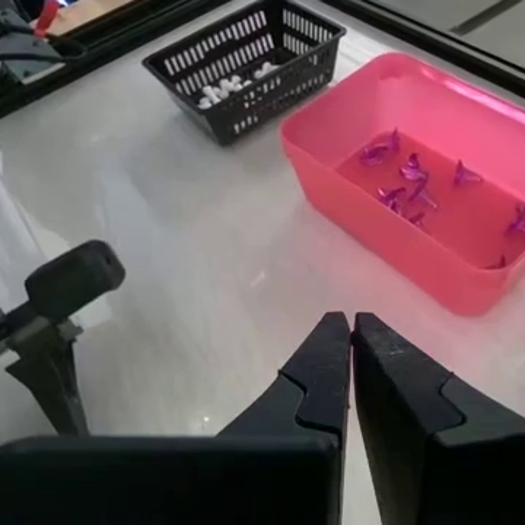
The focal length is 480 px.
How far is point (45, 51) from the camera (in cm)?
50.6
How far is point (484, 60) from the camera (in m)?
0.43
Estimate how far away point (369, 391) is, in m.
0.09
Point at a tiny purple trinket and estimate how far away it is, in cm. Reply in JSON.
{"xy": [467, 175], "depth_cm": 36.1}
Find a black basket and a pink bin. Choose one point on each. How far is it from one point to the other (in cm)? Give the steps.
Black basket: pixel (276, 34), depth ≈ 48.3 cm
Pink bin: pixel (425, 107), depth ≈ 36.9 cm
Gap in the image plane ≈ 16.7 cm
Depth gap = 48.3 − 36.9 = 11.4 cm
Total distance = √(gap in the image plane² + depth gap²) = √(16.7² + 11.4²) = 20.2 cm
